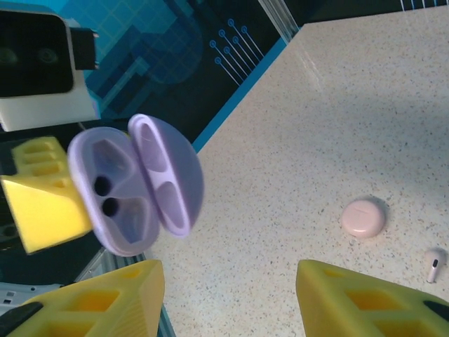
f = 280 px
I need to know whether the lavender case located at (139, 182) is less than 3 inches from the hand's fingertips. -> Yes.
How far are the fingers' ends from the earbud? -> Approx. 11.2 inches.
